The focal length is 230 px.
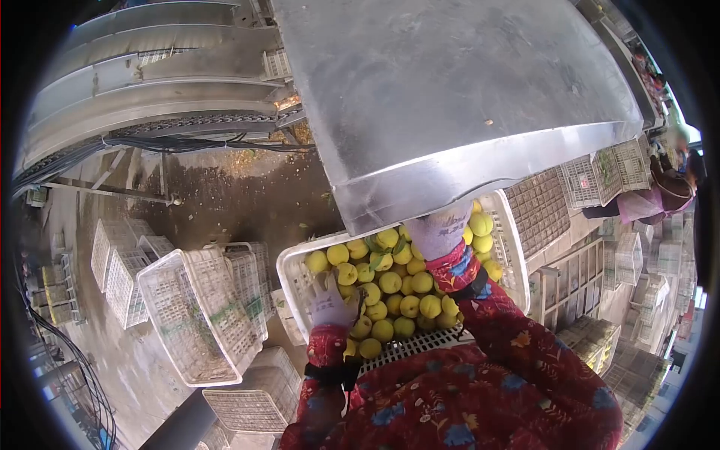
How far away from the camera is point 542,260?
1300 millimetres

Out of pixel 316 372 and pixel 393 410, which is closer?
pixel 393 410

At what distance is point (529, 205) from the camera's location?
75.6cm

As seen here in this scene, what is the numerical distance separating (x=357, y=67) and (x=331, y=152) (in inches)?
2.86

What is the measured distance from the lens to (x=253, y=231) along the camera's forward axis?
59.65 inches

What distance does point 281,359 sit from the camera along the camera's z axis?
1.40 m

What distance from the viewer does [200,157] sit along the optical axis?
1558mm

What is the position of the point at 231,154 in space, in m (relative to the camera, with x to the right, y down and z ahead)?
(-1.015, -0.624, 1.509)

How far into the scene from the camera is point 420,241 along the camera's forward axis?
0.31 metres

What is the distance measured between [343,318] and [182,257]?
66.6 centimetres

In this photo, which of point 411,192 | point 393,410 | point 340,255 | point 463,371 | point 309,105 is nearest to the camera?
point 309,105

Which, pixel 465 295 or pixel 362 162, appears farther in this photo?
pixel 465 295

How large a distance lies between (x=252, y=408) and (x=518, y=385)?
1441mm

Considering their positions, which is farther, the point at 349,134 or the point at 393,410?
the point at 393,410

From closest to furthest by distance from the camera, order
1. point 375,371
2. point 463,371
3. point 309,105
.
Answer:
point 309,105, point 463,371, point 375,371

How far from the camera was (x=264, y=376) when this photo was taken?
1.15 meters

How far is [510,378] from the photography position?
0.21m

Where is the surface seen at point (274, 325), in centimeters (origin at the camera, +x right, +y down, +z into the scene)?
(-70.7, 73.4, 166.0)

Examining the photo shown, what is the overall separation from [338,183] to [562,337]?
232.3cm

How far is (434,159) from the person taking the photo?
145 millimetres

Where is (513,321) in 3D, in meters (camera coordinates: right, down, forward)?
(0.226, 0.130, 0.273)

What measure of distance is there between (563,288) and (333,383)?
2.10 meters

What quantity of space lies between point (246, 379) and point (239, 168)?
1467 millimetres
